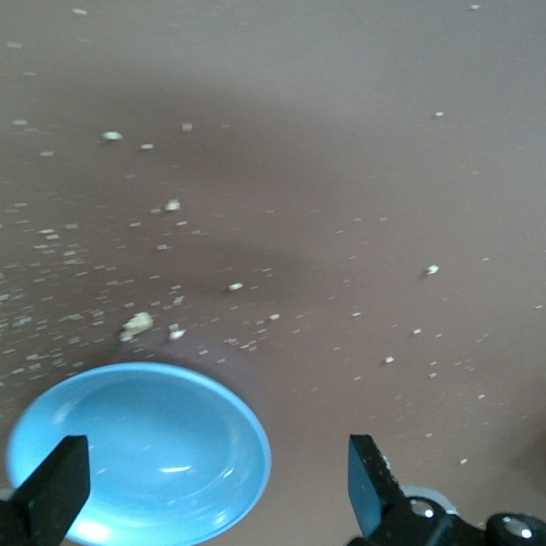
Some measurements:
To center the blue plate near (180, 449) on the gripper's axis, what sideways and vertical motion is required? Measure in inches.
1.8 inches left / 3.8 inches down

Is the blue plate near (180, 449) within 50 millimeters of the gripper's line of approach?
No

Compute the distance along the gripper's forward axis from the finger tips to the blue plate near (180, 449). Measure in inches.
7.5 inches

